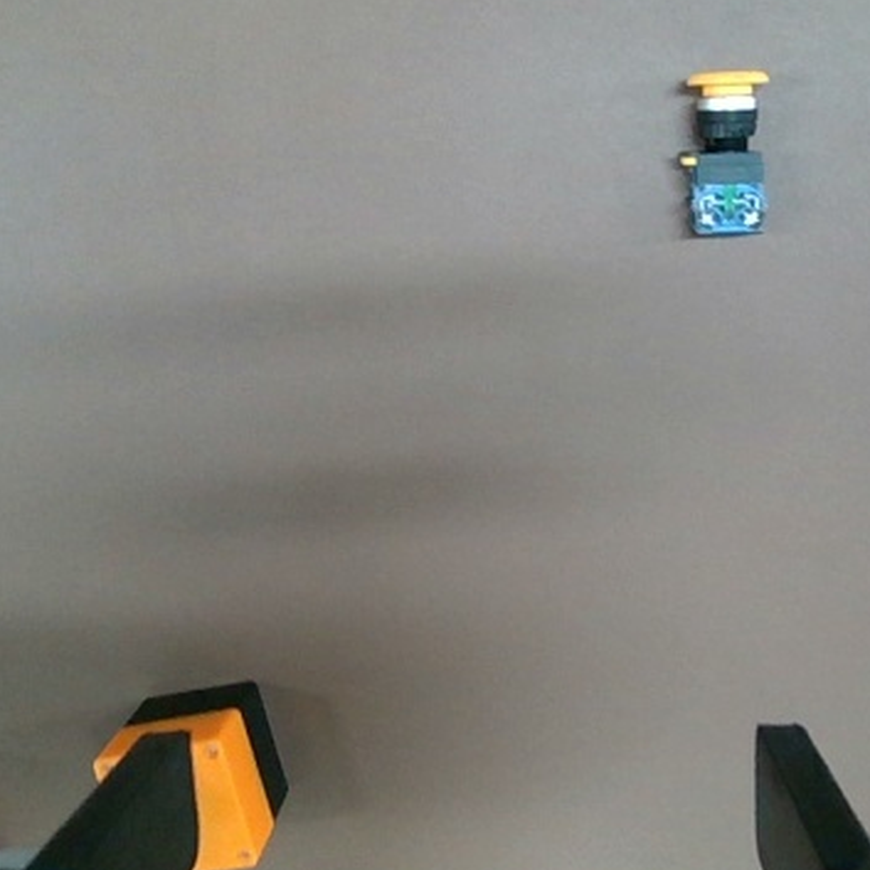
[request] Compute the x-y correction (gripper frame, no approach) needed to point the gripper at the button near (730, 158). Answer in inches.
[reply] To center the button near (730, 158) on the tool axis, the gripper moves 4.2 inches right and 5.5 inches up.
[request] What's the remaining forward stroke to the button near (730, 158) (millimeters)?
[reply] Along where the gripper points, the separation between its tips and the button near (730, 158) is 314 millimeters.
